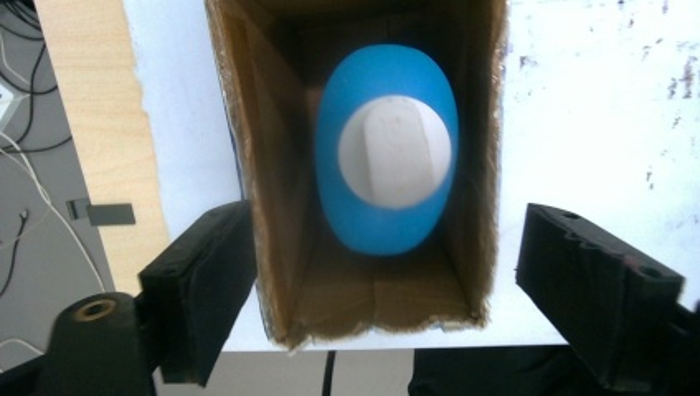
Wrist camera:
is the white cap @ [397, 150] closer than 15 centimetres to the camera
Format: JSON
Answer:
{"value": true}
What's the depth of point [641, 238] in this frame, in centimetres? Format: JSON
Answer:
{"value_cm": 30.4}
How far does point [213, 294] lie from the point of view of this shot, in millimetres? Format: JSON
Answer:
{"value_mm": 77}
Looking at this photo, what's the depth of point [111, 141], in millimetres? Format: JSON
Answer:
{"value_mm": 304}
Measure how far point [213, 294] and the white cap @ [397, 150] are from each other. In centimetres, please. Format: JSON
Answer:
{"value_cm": 5.6}
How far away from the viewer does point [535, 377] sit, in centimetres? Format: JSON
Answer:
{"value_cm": 43.6}
